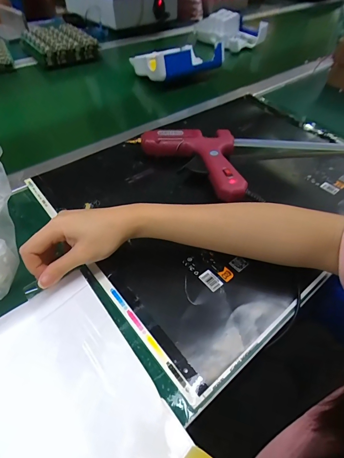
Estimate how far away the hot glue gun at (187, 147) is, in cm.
43.6
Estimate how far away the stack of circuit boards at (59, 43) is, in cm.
73.9
